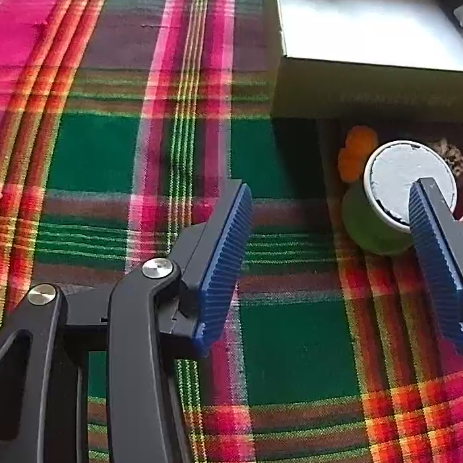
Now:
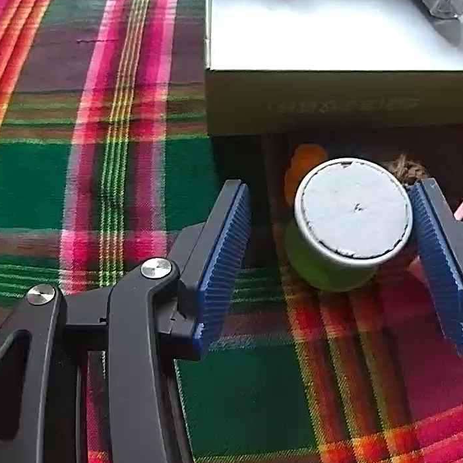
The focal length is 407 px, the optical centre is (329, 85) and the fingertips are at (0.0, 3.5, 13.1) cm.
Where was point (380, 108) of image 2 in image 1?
[423, 103]
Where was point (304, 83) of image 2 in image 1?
[365, 75]
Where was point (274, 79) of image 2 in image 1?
[337, 69]
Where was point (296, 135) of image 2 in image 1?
[348, 121]
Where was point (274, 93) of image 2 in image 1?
[335, 82]
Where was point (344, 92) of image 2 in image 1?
[396, 86]
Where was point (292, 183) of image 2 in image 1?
[350, 160]
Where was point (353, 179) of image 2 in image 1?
[409, 157]
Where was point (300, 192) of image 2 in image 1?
[369, 165]
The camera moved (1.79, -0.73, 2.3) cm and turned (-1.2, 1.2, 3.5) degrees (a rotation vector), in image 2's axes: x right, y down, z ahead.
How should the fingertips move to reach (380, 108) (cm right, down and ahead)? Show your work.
Same point in image 1: (423, 103)
Lens distortion: small
With the camera's turn undone = (423, 103) rotated by (1.2, -1.2, -3.5) degrees = (415, 89)
Disparity in x = 415 − 380 = 35 px
Pixels from centre = 415 − 329 = 86 px
Depth = (focal length × move right − pixels from centre × move ahead) / disparity = (407 × 1.79 − 86 × 2.3) / 35 = (728.53 − 197.8) / 35 = 530.73 / 35 = 15.2 cm
Right of the camera = (x − centre x) × depth / focal length = (380 − 329) × 15.2 / 407 = 1.9 cm
Down from the camera = (y − centre y) × depth / focal length = (108 − 85) × 15.2 / 407 = 0.9 cm
From the fingertips = (right, down, depth) − fingertips = (1.9, 0.9, 15.2) − (0.0, 3.5, 13.1) = (1.9, -2.6, 2.1) cm
Between the fingers? no
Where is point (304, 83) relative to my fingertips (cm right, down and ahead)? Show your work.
Same point in image 1: (365, 75)
Lens distortion: small
With the camera's turn undone = (365, 75) rotated by (1.2, -1.2, -3.5) degrees = (356, 65)
Disparity in x = 356 − 304 = 52 px
Pixels from centre = 356 − 329 = 27 px
Depth = (focal length × move right − pixels from centre × move ahead) / disparity = (407 × 1.79 − 27 × 2.3) / 52 = (728.53 − 62.1) / 52 = 666.43 / 52 = 12.8 cm
Right of the camera = (x − centre x) × depth / focal length = (304 − 329) × 12.8 / 407 = -0.8 cm
Down from the camera = (y − centre y) × depth / focal length = (83 − 85) × 12.8 / 407 = -0.1 cm
From the fingertips = (right, down, depth) − fingertips = (-0.8, -0.1, 12.8) − (0.0, 3.5, 13.1) = (-0.8, -3.6, -0.3) cm
Between the fingers? no
